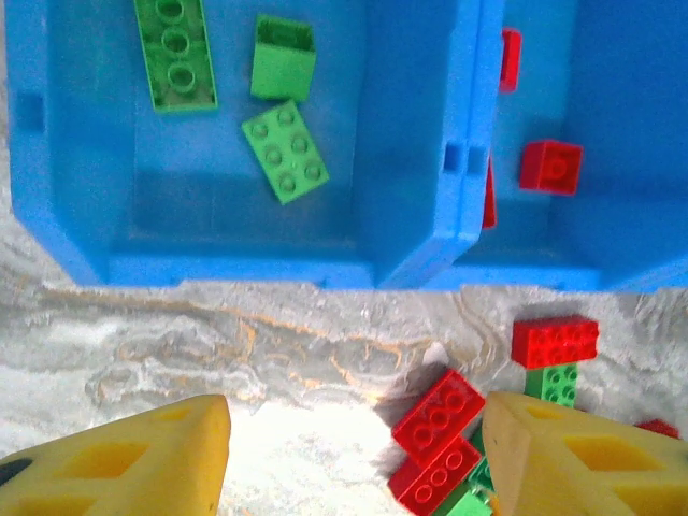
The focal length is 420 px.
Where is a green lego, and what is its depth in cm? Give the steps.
Location: (283, 145)
Opposite edges: (266, 111), (305, 193)
Size in pixels = √((305 - 266)² + (193 - 111)²) = 91 px
True size ≈ 4.8 cm
Distance from the camera = focal length · true size / size in pixels = 420 · 4.8 / 91 = 22.2 cm
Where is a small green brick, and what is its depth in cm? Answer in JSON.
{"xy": [469, 499], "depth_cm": 29.8}
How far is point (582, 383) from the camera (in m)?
0.352
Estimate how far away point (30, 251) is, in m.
0.227
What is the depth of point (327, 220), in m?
0.265
